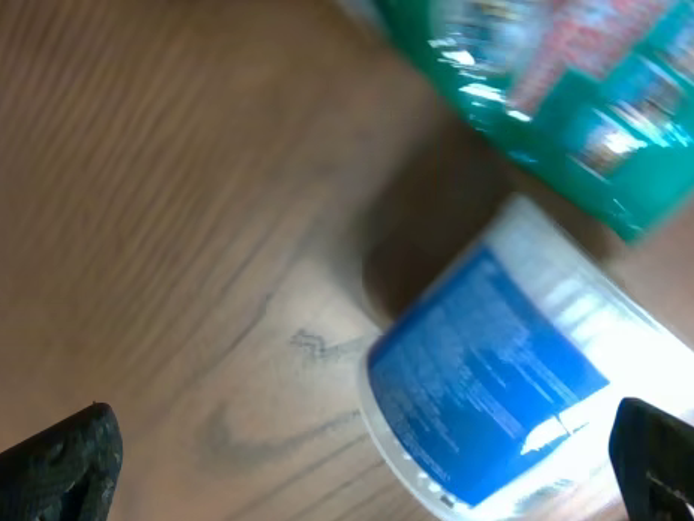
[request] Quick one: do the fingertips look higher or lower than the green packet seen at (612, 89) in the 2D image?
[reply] lower
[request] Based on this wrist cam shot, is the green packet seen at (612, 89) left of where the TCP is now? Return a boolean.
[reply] false
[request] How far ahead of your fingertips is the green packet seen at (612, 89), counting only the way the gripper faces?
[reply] 8.3 centimetres
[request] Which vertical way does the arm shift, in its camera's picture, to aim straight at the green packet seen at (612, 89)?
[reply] up
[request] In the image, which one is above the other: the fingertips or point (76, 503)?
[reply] the fingertips
